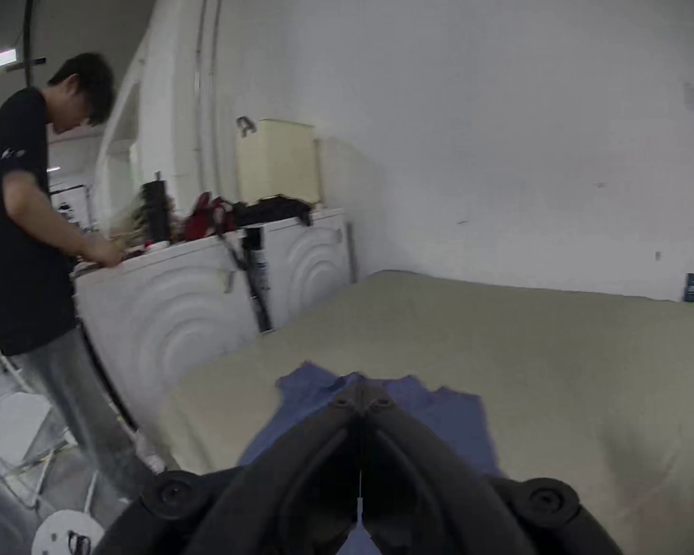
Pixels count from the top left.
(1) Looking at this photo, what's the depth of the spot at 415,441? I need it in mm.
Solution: 69 mm.
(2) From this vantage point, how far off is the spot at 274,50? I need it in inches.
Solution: 56.6 in.
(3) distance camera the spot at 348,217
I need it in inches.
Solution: 60.0 in.
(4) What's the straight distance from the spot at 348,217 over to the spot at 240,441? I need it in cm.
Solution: 128.7 cm.
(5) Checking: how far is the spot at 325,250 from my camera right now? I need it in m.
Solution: 1.258 m.
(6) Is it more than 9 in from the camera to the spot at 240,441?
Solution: Yep.
